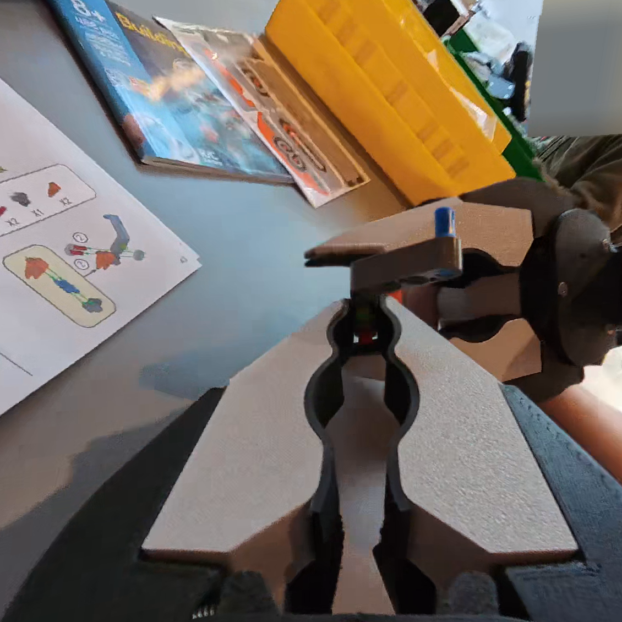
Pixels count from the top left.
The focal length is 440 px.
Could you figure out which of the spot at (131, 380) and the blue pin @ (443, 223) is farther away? the spot at (131, 380)
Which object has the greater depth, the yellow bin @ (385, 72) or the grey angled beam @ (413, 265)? the yellow bin
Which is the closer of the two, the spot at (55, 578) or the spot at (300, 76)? the spot at (55, 578)
